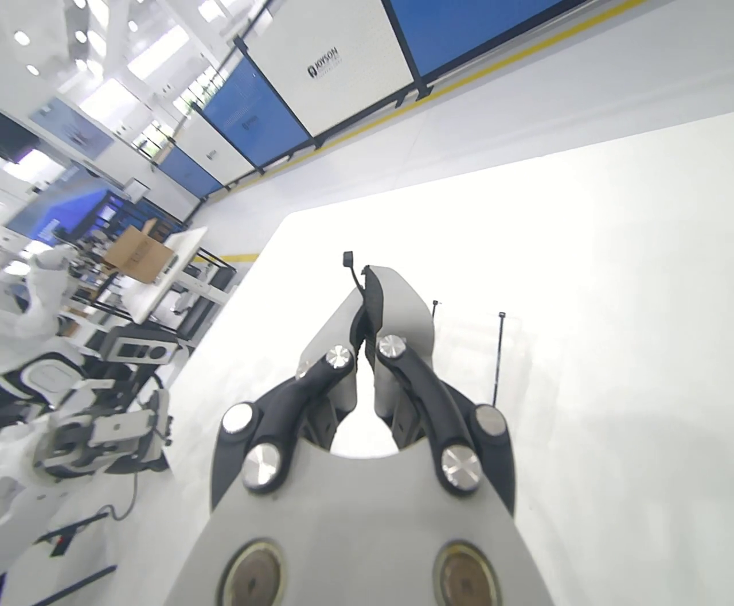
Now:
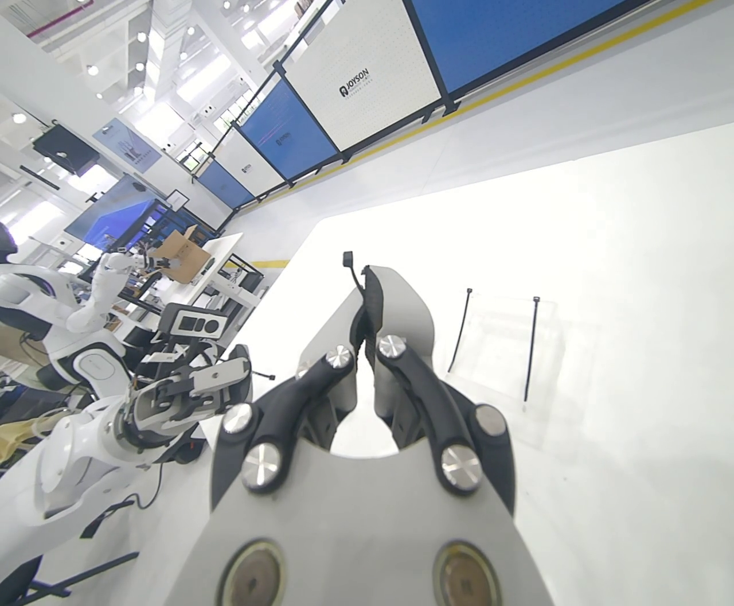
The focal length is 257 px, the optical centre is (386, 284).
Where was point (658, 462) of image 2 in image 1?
[620, 487]
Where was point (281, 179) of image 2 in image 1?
[250, 166]
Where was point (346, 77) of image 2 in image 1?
[314, 56]
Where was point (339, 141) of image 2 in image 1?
[310, 126]
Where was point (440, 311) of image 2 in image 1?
hidden
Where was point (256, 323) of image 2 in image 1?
[219, 331]
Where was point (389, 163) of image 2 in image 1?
[363, 150]
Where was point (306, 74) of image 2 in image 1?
[271, 51]
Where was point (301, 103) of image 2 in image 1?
[267, 83]
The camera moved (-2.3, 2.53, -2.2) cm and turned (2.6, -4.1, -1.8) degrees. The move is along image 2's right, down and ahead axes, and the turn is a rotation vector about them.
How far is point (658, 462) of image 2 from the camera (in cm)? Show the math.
In image 1: (620, 487)
Lens distortion: small
With the camera's turn undone = (620, 487) rotated by (-2.6, 4.1, 1.8) degrees = (659, 531)
Disparity in y = 531 - 462 = 69 px
Pixels from centre = 531 - 284 = 247 px
Depth = (focal length * move down - pixels from centre * move ahead) / disparity = (257 * 2.53 - 247 * (-2.2)) / 69 = (650.21 - (-543.4)) / 69 = 1193.61 / 69 = 17.3 cm
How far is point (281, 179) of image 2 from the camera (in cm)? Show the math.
In image 1: (250, 166)
Lens distortion: small
With the camera's turn undone = (250, 166) rotated by (-2.6, 4.1, 1.8) degrees = (278, 180)
Disparity in x = 278 - 281 = -3 px, too small to triangulate
Estimated depth ~ 360.5 cm
